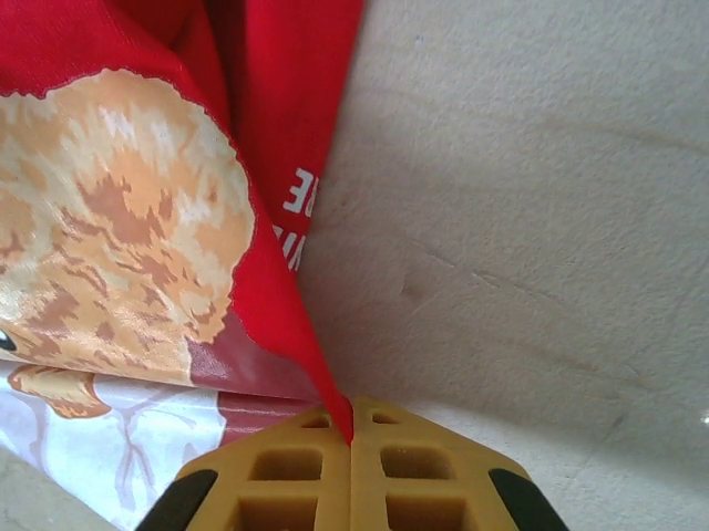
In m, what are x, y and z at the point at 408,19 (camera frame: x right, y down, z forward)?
(0.011, -0.047, 0.084)

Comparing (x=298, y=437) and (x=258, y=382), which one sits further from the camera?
(x=258, y=382)

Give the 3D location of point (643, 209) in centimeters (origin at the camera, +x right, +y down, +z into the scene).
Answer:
(5.1, -0.9, 7.6)

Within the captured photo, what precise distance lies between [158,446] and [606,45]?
5.66 inches

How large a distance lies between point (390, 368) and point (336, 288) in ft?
0.078

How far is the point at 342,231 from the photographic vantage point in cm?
10.2

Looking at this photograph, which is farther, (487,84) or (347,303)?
(347,303)

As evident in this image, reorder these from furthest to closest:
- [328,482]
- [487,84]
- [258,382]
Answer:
[258,382] > [487,84] > [328,482]

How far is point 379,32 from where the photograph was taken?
8.7 centimetres

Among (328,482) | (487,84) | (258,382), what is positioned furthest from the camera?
(258,382)

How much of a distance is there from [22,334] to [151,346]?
45 mm

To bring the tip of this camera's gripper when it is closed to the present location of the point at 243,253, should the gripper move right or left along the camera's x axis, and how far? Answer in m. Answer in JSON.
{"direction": "left", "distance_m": 0.024}

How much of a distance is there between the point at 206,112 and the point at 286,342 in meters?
0.050

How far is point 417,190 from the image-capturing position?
92mm

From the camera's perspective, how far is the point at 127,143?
0.095m

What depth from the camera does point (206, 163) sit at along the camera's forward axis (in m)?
0.089

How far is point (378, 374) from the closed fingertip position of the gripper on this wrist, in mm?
16

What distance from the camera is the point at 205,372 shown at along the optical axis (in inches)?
4.26

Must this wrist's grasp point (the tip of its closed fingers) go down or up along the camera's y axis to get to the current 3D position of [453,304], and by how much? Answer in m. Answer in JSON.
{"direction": "up", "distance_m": 0.025}

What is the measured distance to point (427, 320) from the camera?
0.099m

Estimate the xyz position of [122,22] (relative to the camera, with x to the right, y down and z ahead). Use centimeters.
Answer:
(-4.6, -4.8, 8.6)

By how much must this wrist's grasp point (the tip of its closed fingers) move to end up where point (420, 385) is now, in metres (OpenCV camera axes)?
(0.016, -0.005, 0.010)

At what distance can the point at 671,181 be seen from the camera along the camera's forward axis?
0.073m

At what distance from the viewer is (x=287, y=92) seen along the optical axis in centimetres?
9.1

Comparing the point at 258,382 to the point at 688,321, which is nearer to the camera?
the point at 688,321

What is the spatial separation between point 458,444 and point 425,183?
5.0cm
